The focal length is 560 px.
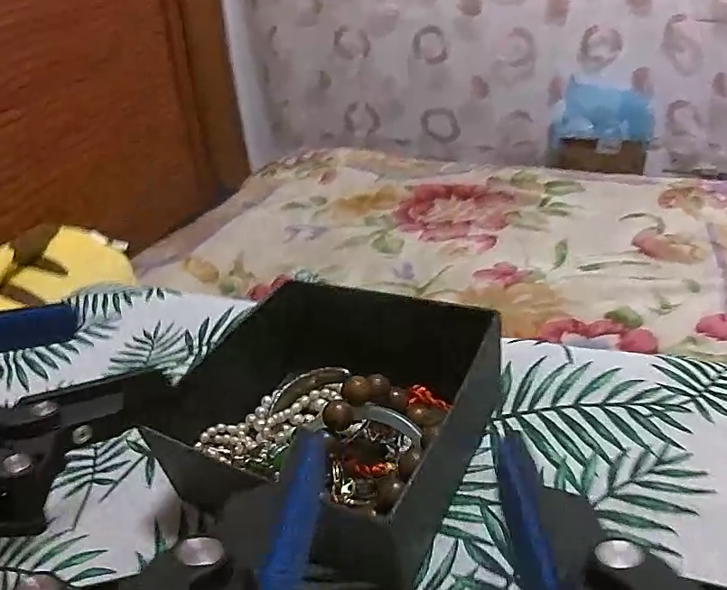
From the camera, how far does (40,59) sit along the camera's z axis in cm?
88.5

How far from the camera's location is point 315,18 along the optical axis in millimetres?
2050

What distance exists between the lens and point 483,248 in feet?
3.432

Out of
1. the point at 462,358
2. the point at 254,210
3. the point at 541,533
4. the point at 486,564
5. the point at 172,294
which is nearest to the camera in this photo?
the point at 541,533

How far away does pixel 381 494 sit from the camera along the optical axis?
0.218 meters

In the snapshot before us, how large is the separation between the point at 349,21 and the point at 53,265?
170.1 centimetres

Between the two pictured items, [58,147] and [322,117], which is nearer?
[58,147]

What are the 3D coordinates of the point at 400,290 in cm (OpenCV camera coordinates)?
(6.3, -0.8, 94.2)

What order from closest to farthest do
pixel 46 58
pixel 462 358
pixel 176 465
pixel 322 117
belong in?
pixel 176 465 < pixel 462 358 < pixel 46 58 < pixel 322 117

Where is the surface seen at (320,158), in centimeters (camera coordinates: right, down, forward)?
(-12.2, -37.6, 150.0)

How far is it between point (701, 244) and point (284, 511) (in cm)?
109.9

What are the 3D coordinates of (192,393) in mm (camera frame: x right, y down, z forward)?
(-84, 48, 261)

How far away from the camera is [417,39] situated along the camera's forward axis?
1.959 meters

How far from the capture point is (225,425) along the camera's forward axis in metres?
0.280

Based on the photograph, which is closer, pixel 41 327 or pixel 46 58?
pixel 41 327

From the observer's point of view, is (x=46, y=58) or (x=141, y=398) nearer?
(x=141, y=398)

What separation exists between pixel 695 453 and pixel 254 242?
0.994 metres

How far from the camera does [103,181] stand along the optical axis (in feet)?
3.624

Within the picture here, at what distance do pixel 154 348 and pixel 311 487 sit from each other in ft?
1.034

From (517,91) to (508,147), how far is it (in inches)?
8.97

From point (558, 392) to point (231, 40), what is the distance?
7.707 ft

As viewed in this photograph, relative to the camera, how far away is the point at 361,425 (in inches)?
9.62

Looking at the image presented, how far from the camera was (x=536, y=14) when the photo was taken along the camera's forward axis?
69.45 inches
